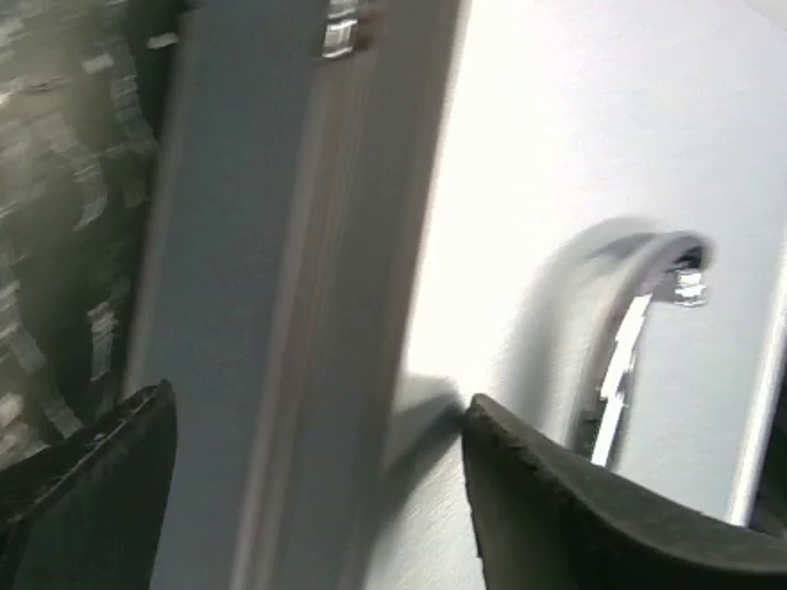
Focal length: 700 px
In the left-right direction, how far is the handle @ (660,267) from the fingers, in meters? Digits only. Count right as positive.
+0.080
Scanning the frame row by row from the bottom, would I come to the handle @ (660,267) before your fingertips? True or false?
false
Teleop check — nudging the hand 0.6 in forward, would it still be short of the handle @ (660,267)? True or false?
true
